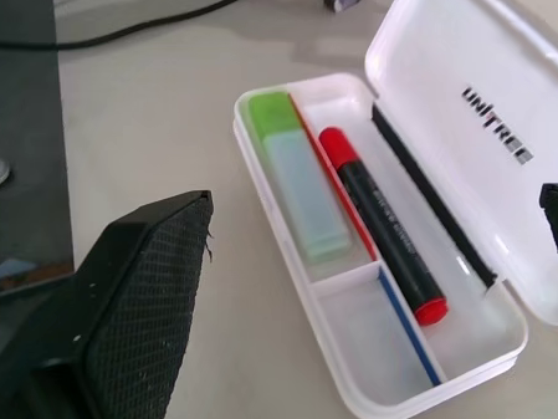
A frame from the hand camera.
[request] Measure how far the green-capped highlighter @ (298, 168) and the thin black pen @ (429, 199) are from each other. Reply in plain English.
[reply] The real-world distance between the green-capped highlighter @ (298, 168) and the thin black pen @ (429, 199) is approximately 7.3 centimetres.
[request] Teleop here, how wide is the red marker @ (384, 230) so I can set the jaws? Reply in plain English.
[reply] To grasp the red marker @ (384, 230), the gripper must open about 1.6 centimetres.
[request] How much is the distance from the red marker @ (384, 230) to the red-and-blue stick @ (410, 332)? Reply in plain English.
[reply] As the crow flies, the red marker @ (384, 230) to the red-and-blue stick @ (410, 332) is 5.0 centimetres.
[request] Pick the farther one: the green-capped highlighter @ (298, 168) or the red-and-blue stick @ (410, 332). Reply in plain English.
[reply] Seen from the camera, of the green-capped highlighter @ (298, 168) and the red-and-blue stick @ (410, 332) the further one is the green-capped highlighter.
